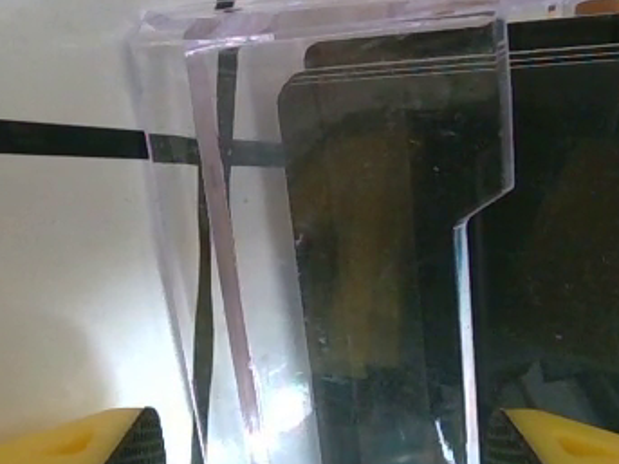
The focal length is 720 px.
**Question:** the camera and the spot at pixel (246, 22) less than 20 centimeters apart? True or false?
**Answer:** True.

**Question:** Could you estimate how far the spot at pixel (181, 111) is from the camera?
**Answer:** The spot at pixel (181, 111) sits about 10.4 centimeters away.

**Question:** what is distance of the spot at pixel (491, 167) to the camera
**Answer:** The spot at pixel (491, 167) sits about 9.9 centimeters away.

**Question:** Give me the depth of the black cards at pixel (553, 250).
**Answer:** It's roughly 10.2 centimeters from the lens.

